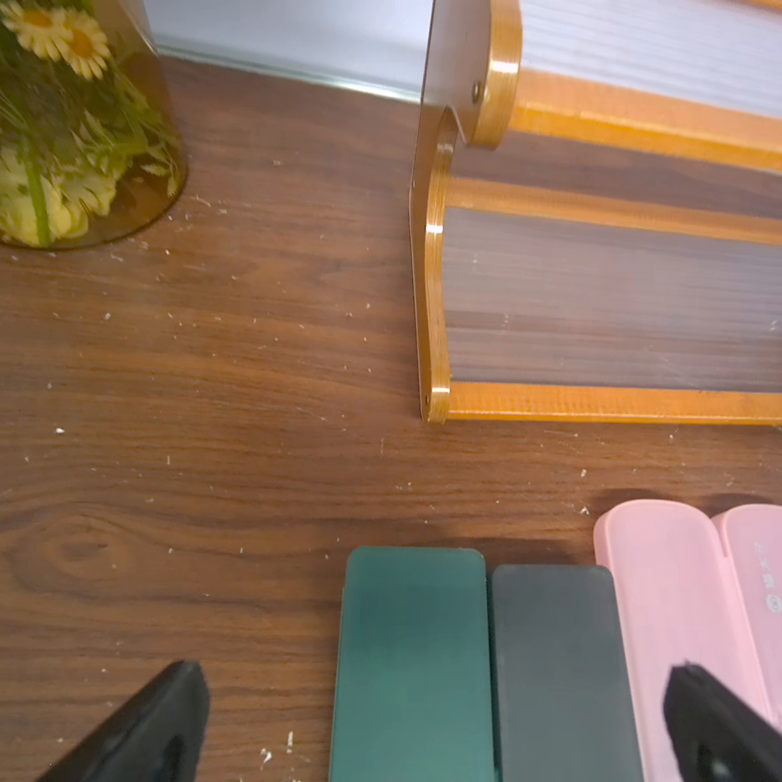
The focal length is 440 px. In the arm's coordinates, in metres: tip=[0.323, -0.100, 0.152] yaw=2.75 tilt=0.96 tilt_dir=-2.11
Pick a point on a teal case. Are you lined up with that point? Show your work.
Teal case: at (411, 728)
Going straight down, the gripper lands at: (392, 668)
Error right in the image ≈ 0.009 m
Error up in the image ≈ -0.022 m
Image right, in the arm's axes = (cos(yaw), sin(yaw)) = (cos(2.75), sin(2.75)) = (-0.924, 0.382)
Image up, in the arm's axes = (-sin(yaw), cos(yaw)) = (-0.382, -0.924)
Move = error right * image right + error up * image up = 0.009 * (-0.924, 0.382) + (-0.022) * (-0.382, -0.924) = (0.000, 0.024) m
Goal = tip + move = (0.323, -0.100) + (0.000, 0.024) = (0.323, -0.076) m
Distance to move = sqrt(0.000^2 + 0.024^2) = 0.024 m
Lined up (within 0.02 m)? 0.024 >= 0.02, so no
